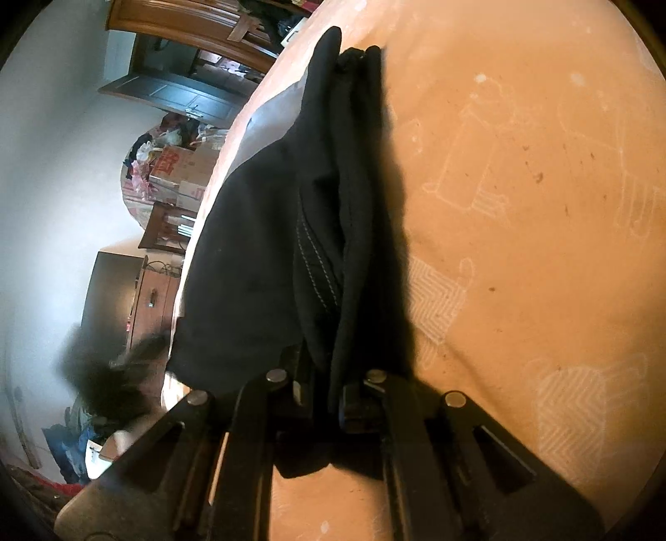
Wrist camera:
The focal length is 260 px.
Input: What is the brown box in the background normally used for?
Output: A box like that is normally used for storing or carrying things.
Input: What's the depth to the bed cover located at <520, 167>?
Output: 56 mm or so.
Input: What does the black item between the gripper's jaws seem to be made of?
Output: Fabric
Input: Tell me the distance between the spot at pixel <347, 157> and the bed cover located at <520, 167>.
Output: Just about 80 mm.
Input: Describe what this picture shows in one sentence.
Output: A black gripper is at a folded piece of black cloth on an orange patterned sheet, with a cluttered room with wooden furniture and boxes seen sideways in the background.
